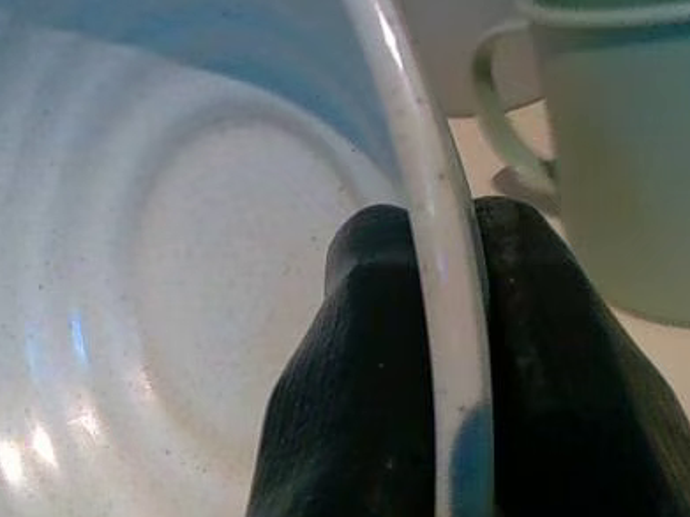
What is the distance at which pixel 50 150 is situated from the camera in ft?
0.508

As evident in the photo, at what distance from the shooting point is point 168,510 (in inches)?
5.87

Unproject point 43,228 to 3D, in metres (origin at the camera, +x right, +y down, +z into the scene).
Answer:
(-0.065, -0.007, 0.160)

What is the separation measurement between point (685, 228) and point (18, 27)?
0.156m

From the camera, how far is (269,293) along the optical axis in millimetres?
135

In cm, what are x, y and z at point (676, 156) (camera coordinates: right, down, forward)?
(7.8, -2.4, 16.1)

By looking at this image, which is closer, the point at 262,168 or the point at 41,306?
the point at 262,168

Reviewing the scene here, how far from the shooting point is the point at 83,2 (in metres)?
0.137

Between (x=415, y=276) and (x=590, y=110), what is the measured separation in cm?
11.5

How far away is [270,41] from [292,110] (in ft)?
0.041

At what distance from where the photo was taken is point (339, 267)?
7.9cm

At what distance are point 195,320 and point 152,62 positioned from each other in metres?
0.052

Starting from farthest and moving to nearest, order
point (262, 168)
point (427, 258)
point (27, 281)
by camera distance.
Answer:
point (27, 281) → point (262, 168) → point (427, 258)

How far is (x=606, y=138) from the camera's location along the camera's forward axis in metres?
0.168

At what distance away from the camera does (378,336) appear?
64mm

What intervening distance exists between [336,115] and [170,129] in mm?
45

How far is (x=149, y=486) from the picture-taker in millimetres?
152

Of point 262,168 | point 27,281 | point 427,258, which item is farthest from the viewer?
point 27,281

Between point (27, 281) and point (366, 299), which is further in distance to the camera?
point (27, 281)

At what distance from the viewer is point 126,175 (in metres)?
0.152

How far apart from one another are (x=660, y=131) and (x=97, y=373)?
137 mm

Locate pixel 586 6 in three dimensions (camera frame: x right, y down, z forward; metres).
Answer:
(0.073, -0.076, 0.206)

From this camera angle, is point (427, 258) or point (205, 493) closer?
point (427, 258)
